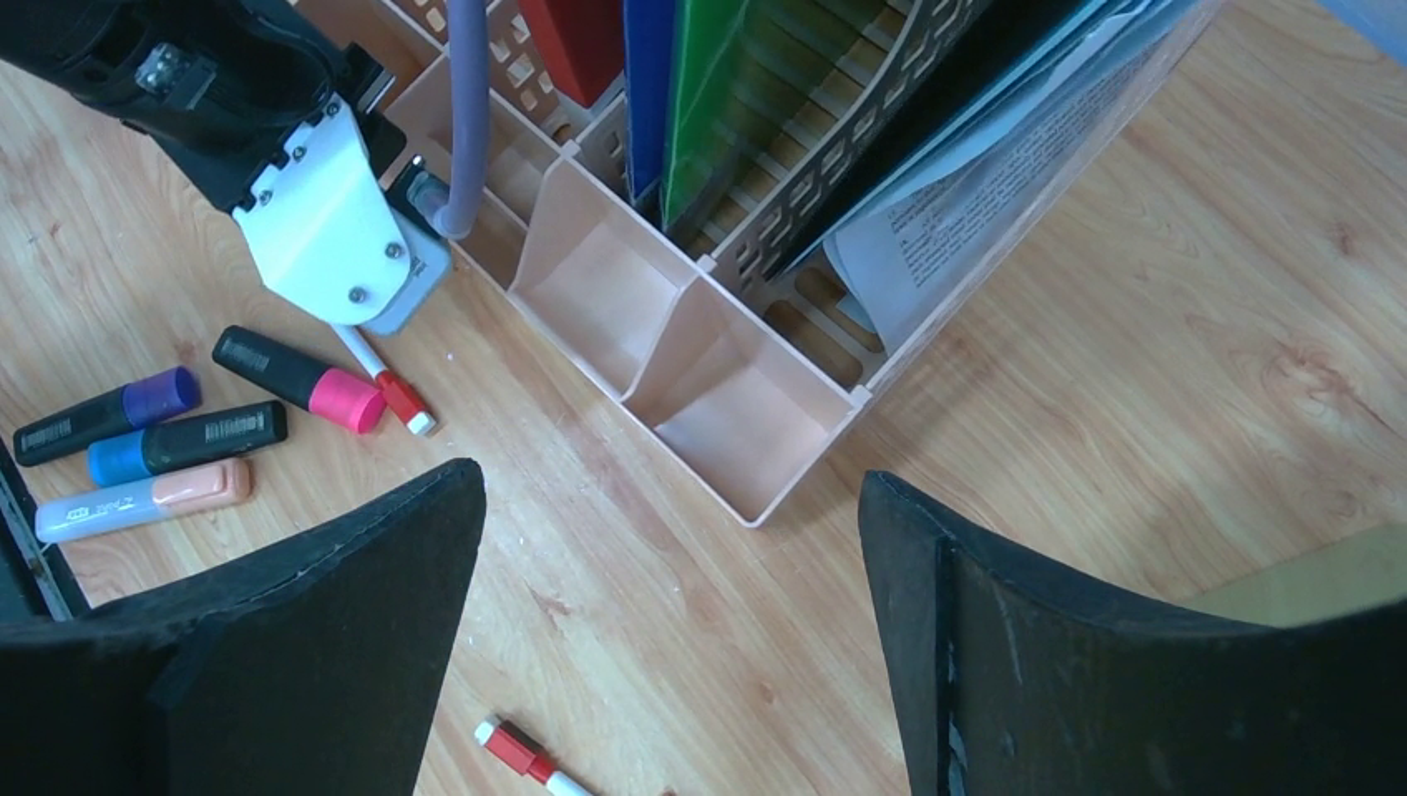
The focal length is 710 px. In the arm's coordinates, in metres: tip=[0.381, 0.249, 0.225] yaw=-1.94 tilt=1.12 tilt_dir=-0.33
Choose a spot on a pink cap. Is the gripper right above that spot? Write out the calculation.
Pink cap: pixel (344, 398)
Spot straight below the gripper: (726, 530)
Gap right in the picture: about -0.197 m
Gap up in the picture: about 0.069 m
Picture right, in the arm's axes = (cos(yaw), sin(yaw)) = (cos(-1.94), sin(-1.94)) = (-0.361, -0.933)
Picture up, in the arm's axes = (-sin(yaw), cos(yaw)) = (0.933, -0.361)
Move = gap right * picture right + gap up * picture up = -0.197 * (-0.361, -0.933) + 0.069 * (0.933, -0.361) = (0.135, 0.159) m
Target = tip + move = (0.381, 0.249) + (0.135, 0.159) = (0.516, 0.408) m
Length of the move = sqrt(0.135^2 + 0.159^2) = 0.209 m
Lined up (within 0.02 m)? 0.209 >= 0.02, so no
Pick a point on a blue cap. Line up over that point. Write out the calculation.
Blue cap: pixel (115, 455)
Spot straight below the gripper: (726, 530)
Gap right in the picture: about -0.328 m
Gap up in the picture: about 0.042 m
Picture right, in the arm's axes = (cos(yaw), sin(yaw)) = (cos(-1.94), sin(-1.94)) = (-0.361, -0.933)
Picture up, in the arm's axes = (-sin(yaw), cos(yaw)) = (0.933, -0.361)
Move = gap right * picture right + gap up * picture up = -0.328 * (-0.361, -0.933) + 0.042 * (0.933, -0.361) = (0.158, 0.291) m
Target = tip + move = (0.381, 0.249) + (0.158, 0.291) = (0.539, 0.540) m
Length of the move = sqrt(0.158^2 + 0.291^2) = 0.331 m
Already lined up (within 0.02 m)? 0.331 >= 0.02, so no
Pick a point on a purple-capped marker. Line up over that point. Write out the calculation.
Purple-capped marker: pixel (153, 398)
Spot straight below the gripper: (726, 530)
Gap right in the picture: about -0.311 m
Gap up in the picture: about 0.073 m
Picture right, in the arm's axes = (cos(yaw), sin(yaw)) = (cos(-1.94), sin(-1.94)) = (-0.361, -0.933)
Picture up, in the arm's axes = (-sin(yaw), cos(yaw)) = (0.933, -0.361)
Move = gap right * picture right + gap up * picture up = -0.311 * (-0.361, -0.933) + 0.073 * (0.933, -0.361) = (0.180, 0.264) m
Target = tip + move = (0.381, 0.249) + (0.180, 0.264) = (0.561, 0.513) m
Length of the move = sqrt(0.180^2 + 0.264^2) = 0.320 m
Already lined up (within 0.02 m)? 0.320 >= 0.02, so no
